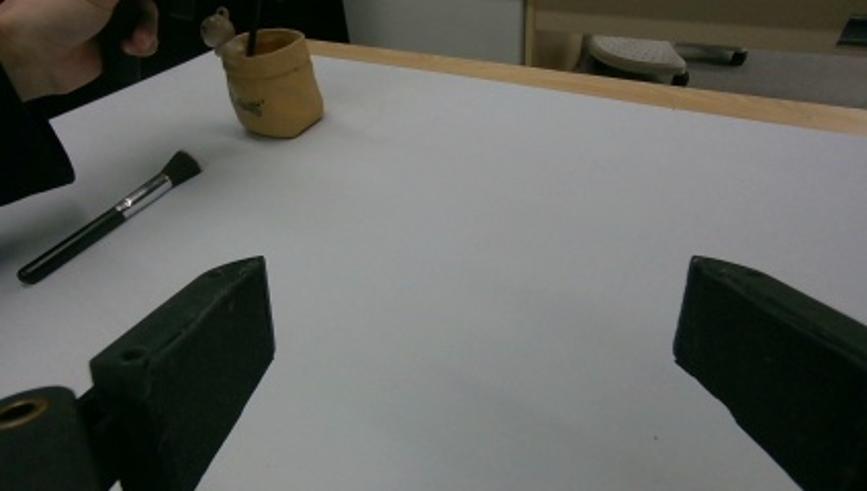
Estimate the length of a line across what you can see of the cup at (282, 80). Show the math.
Real size ≈ 7.8 cm
Opposite edges: (229, 96), (314, 72)
Size in the image = √((314 − 229)² + (96 − 72)²) = 88 px
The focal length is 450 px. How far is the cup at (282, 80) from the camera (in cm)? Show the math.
Distance = focal length × real size / size in the image = 450 × 7.8 / 88 = 39.9 cm
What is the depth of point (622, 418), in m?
0.19
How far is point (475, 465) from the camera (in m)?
0.18
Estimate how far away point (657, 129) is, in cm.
36.2
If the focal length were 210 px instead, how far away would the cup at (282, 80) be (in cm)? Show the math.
Distance = focal length × real size / size in the image = 210 × 7.8 / 88 = 18.6 cm
